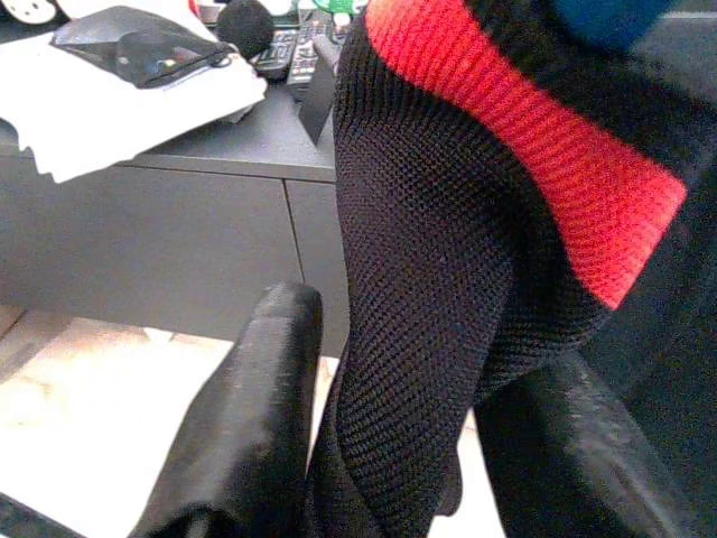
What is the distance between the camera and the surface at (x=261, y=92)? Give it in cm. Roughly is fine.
46cm
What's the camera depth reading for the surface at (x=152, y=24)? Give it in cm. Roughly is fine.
50cm
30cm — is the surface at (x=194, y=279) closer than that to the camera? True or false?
False
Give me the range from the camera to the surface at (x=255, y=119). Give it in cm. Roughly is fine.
45cm
